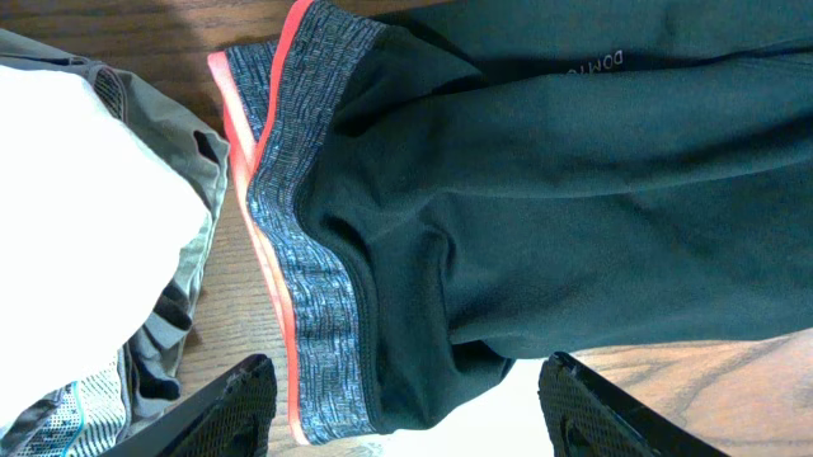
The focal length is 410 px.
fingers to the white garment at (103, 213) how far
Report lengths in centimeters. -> 11.4 cm
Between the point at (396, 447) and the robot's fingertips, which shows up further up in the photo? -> the robot's fingertips
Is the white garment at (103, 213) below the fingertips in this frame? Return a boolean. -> false
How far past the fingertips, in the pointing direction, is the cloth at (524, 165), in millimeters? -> 127 mm
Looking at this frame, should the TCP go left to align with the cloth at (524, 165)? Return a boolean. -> false
